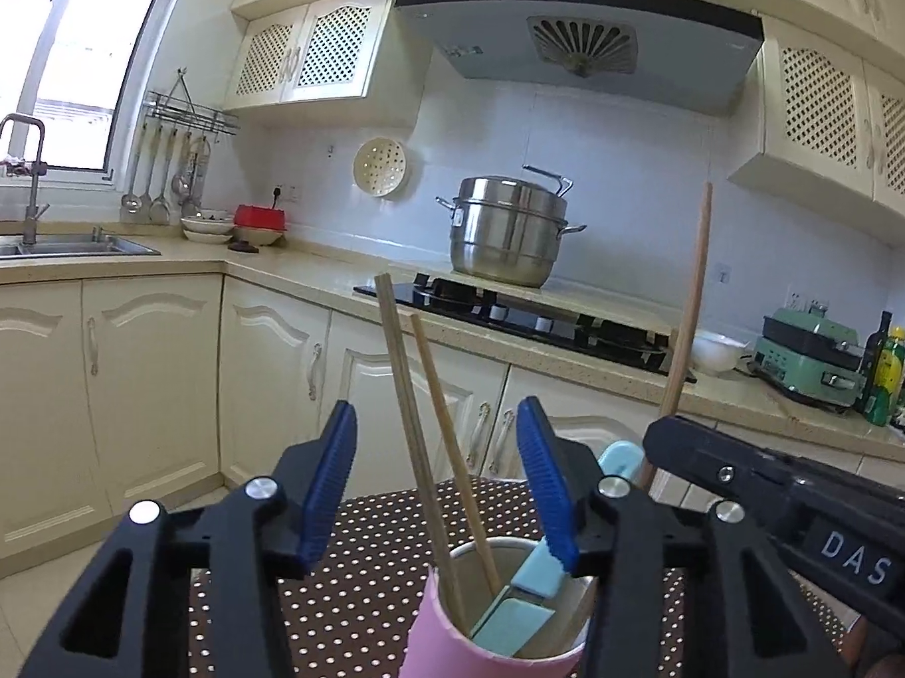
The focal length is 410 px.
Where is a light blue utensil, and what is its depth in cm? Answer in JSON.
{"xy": [524, 593], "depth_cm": 15.7}
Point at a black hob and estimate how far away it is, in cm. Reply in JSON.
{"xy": [531, 317], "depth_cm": 86.3}
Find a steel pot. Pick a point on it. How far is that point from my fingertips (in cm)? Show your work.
Where the fingertips would meet: at (433, 414), depth ≈ 13.1 cm
Steel pot: at (511, 231), depth ≈ 90.4 cm
Forward = object depth - fingertip depth = 90.4 - 13.1 = 77.3 cm
Right of the fingertips ≈ 17.5 cm
Down from the fingertips ≈ -20.6 cm
Distance = √(forward² + right² + down²) = √(77.3² + 17.5² + (-20.6)²) = 81.9 cm
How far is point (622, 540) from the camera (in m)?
0.062
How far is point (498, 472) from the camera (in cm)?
73.3
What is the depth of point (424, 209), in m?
1.383
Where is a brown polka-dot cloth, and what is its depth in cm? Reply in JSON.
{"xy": [338, 586], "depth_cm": 23.3}
